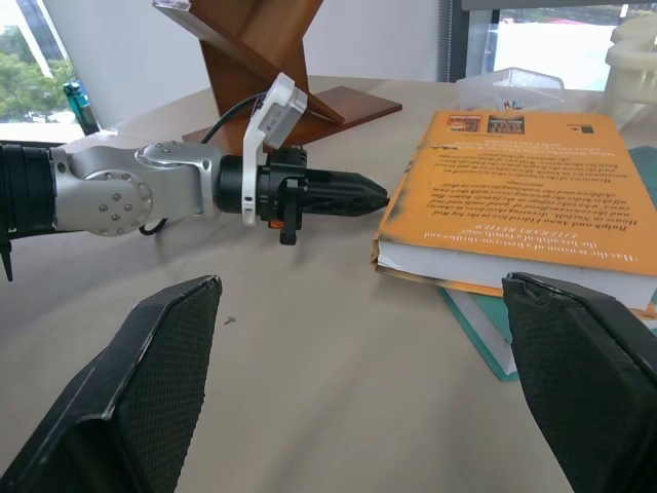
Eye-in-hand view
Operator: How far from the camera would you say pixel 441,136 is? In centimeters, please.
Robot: Maybe 34.3 cm.
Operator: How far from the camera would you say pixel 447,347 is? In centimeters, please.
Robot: Maybe 24.1 cm.
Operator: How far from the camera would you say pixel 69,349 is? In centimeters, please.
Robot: Maybe 28.0 cm.
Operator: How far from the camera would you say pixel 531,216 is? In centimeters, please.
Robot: Maybe 24.0 cm.
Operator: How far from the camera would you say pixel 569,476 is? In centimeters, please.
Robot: Maybe 7.1 cm.
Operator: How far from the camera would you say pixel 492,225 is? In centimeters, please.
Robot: Maybe 23.8 cm.
